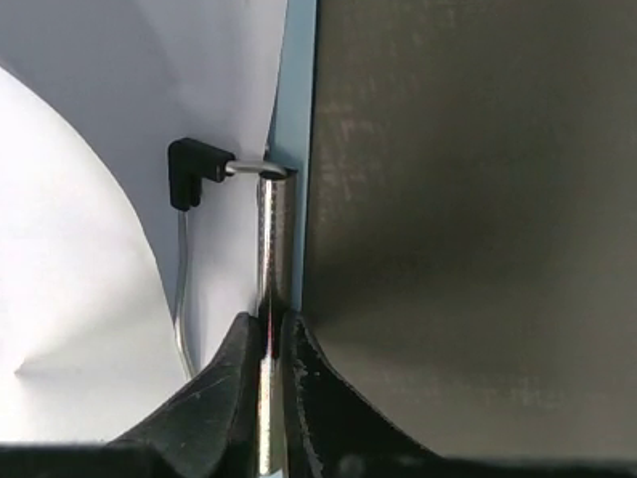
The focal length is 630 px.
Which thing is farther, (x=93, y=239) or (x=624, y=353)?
(x=93, y=239)

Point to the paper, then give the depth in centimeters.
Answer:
(18, 284), 17.5 centimeters

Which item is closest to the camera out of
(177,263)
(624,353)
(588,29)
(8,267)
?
(588,29)

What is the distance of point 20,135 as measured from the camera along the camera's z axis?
0.149m

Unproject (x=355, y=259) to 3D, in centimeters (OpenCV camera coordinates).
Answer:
(0.8, 0.4, 14.0)

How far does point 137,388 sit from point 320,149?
0.088m

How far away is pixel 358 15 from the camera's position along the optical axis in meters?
0.116

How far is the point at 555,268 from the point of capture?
0.123 metres

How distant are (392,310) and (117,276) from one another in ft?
0.224

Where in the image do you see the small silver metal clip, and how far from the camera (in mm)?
(271, 236), 137 mm

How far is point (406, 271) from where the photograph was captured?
13.6cm

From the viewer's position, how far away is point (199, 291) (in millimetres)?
149

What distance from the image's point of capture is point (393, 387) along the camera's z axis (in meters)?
0.152

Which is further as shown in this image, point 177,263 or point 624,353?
point 177,263

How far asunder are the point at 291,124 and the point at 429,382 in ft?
0.220

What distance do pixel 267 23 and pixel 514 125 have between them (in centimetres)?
5.0

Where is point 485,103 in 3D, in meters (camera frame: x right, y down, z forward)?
(0.030, -0.024, 0.115)

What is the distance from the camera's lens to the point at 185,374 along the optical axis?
0.530ft

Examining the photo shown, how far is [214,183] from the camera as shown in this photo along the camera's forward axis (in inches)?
5.37
